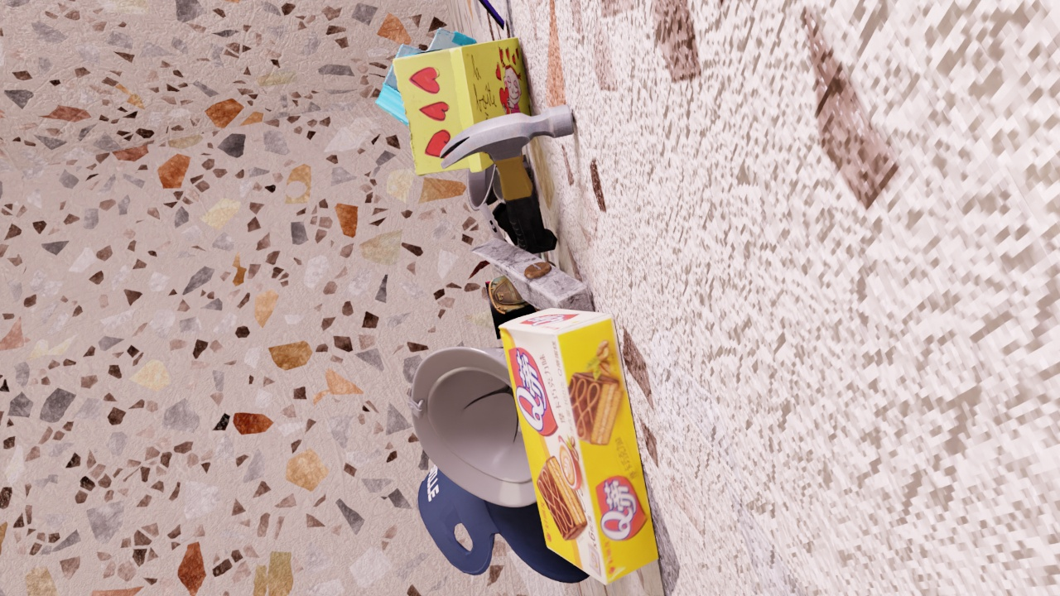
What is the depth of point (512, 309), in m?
0.996
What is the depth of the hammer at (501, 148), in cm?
78.1
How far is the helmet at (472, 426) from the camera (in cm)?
86.3
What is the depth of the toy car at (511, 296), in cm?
94.8
